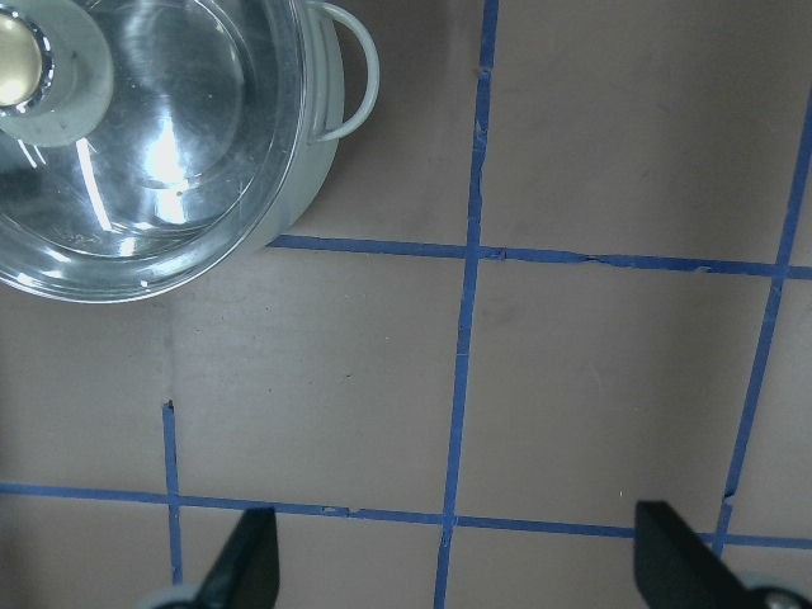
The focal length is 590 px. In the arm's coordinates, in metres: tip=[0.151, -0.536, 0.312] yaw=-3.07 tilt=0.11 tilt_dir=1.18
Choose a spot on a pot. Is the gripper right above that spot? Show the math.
Pot: pixel (173, 130)
Where the gripper would land: (444, 303)
Error right in the picture ≈ -0.178 m
Error up in the picture ≈ 0.128 m
Picture right, in the arm's axes = (cos(yaw), sin(yaw)) = (cos(-3.07), sin(-3.07)) = (-0.997, -0.072)
Picture up, in the arm's axes = (-sin(yaw), cos(yaw)) = (0.072, -0.997)
Move = error right × picture right + error up × picture up = -0.178 × (-0.997, -0.072) + 0.128 × (0.072, -0.997) = (0.187, -0.115) m
Goal = tip + move = (0.151, -0.536) + (0.187, -0.115) = (0.338, -0.651) m
Distance to move = √(0.187² + (-0.115)²) = 0.220 m
Lined up (within 0.02 m)? 0.220 ≥ 0.02, so no
